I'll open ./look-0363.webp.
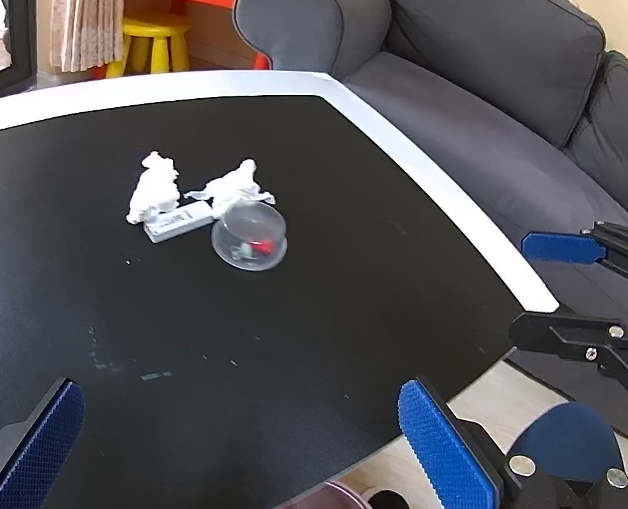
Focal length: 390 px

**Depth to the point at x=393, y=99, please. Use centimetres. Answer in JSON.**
{"value_cm": 71.4}

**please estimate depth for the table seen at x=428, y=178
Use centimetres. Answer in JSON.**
{"value_cm": 50.2}

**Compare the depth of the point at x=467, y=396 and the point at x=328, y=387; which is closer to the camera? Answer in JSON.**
{"value": "point at x=328, y=387"}

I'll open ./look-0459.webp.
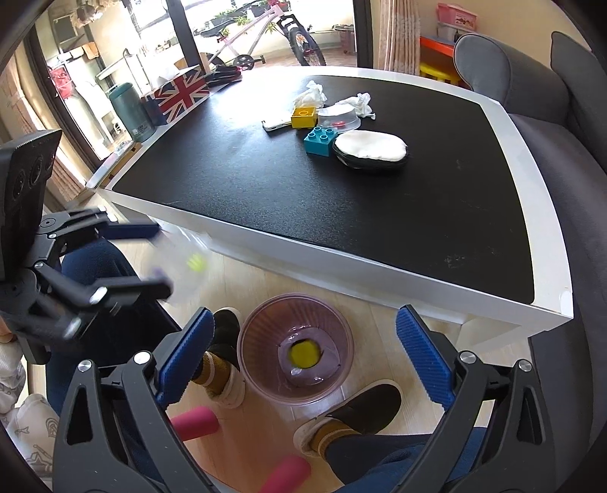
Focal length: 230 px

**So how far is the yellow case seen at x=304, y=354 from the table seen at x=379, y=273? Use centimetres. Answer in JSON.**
{"value_cm": 42.6}

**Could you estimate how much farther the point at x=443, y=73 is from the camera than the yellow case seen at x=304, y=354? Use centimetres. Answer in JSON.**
{"value_cm": 34.5}

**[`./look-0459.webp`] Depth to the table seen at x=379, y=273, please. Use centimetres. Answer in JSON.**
{"value_cm": 19.0}

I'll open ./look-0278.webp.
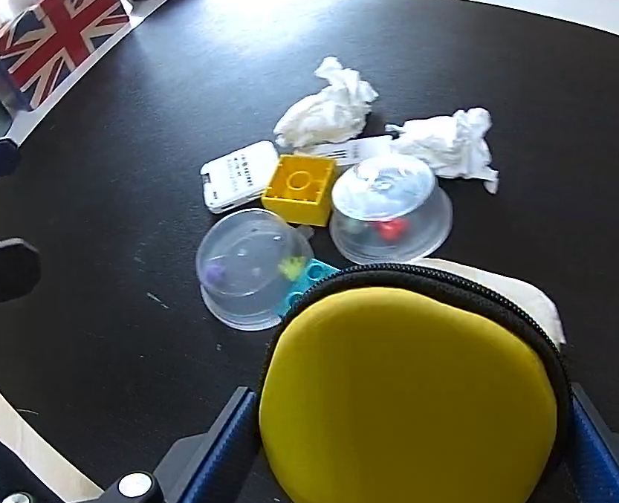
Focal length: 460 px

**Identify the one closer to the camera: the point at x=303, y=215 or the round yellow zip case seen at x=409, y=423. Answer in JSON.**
{"value": "round yellow zip case seen at x=409, y=423"}

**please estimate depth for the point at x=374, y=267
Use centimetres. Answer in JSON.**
{"value_cm": 10.7}

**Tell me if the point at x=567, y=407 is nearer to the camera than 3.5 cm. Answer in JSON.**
{"value": false}

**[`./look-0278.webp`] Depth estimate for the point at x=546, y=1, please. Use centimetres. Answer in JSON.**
{"value_cm": 33.5}

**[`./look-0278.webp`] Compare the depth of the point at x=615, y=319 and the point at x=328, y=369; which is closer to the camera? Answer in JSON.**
{"value": "point at x=328, y=369"}

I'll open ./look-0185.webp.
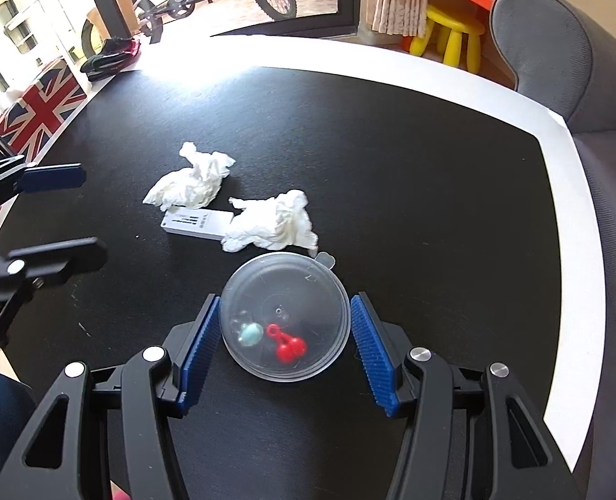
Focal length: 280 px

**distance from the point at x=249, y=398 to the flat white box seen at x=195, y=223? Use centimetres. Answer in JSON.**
{"value_cm": 12.6}

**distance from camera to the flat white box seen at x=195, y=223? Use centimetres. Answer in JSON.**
{"value_cm": 19.2}

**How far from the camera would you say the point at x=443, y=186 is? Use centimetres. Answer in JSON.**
{"value_cm": 20.7}

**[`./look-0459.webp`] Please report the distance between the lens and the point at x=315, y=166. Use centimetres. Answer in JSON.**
{"value_cm": 25.5}

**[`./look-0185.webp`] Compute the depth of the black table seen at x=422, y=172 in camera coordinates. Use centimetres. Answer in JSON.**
{"value_cm": 21.4}

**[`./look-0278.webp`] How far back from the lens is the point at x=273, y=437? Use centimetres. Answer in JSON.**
{"value_cm": 10.6}

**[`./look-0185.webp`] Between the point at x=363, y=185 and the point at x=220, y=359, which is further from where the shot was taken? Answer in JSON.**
{"value": "point at x=363, y=185"}

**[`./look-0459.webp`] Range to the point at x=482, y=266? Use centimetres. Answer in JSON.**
{"value_cm": 16.3}

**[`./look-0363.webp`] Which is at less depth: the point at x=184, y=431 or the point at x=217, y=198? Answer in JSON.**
{"value": "point at x=184, y=431"}

